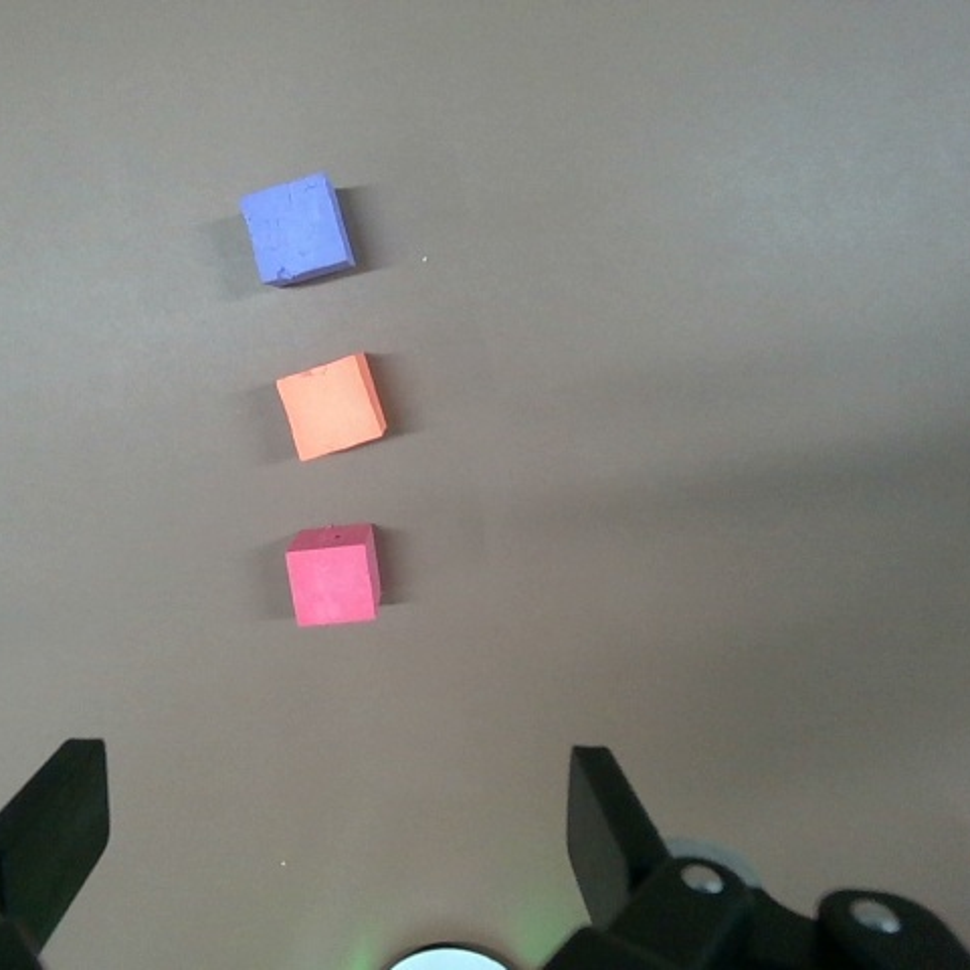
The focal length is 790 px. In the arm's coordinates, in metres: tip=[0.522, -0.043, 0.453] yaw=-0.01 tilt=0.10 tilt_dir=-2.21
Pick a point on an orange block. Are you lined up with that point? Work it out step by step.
Orange block: at (334, 407)
Where the gripper would land: (409, 474)
Error right in the image ≈ -0.052 m
Error up in the image ≈ 0.055 m
Image right, in the arm's axes = (cos(yaw), sin(yaw)) = (cos(-0.01), sin(-0.01)) = (1.000, -0.010)
Image up, in the arm's axes = (-sin(yaw), cos(yaw)) = (0.010, 1.000)
Move = error right · image right + error up · image up = -0.052 · (1.000, -0.010) + 0.055 · (0.010, 1.000) = (-0.051, 0.056) m
New position = tip + move = (0.522, -0.043) + (-0.051, 0.056) = (0.471, 0.013) m
Distance to move = √((-0.051)² + 0.056²) = 0.076 m
Lined up (within 0.02 m)? 0.076 ≥ 0.02, so no
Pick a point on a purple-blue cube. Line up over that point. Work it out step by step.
Purple-blue cube: at (300, 229)
Where the gripper would land: (409, 474)
Error right in the image ≈ -0.068 m
Error up in the image ≈ 0.177 m
Image right, in the arm's axes = (cos(yaw), sin(yaw)) = (cos(-0.01), sin(-0.01)) = (1.000, -0.010)
Image up, in the arm's axes = (-sin(yaw), cos(yaw)) = (0.010, 1.000)
Move = error right · image right + error up · image up = -0.068 · (1.000, -0.010) + 0.177 · (0.010, 1.000) = (-0.066, 0.178) m
New position = tip + move = (0.522, -0.043) + (-0.066, 0.178) = (0.456, 0.135) m
Distance to move = √((-0.066)² + 0.178²) = 0.190 m
Already lined up (within 0.02 m)? 0.190 ≥ 0.02, so no
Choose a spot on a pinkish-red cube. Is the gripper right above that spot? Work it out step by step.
Pinkish-red cube: at (334, 574)
Where the gripper would land: (409, 474)
Error right in the image ≈ -0.054 m
Error up in the image ≈ -0.067 m
Image right, in the arm's axes = (cos(yaw), sin(yaw)) = (cos(-0.01), sin(-0.01)) = (1.000, -0.010)
Image up, in the arm's axes = (-sin(yaw), cos(yaw)) = (0.010, 1.000)
Move = error right · image right + error up · image up = -0.054 · (1.000, -0.010) + (-0.067) · (0.010, 1.000) = (-0.055, -0.066) m
New position = tip + move = (0.522, -0.043) + (-0.055, -0.066) = (0.467, -0.109) m
Distance to move = √((-0.055)² + (-0.066)²) = 0.086 m
Lined up (within 0.02 m)? 0.086 ≥ 0.02, so no
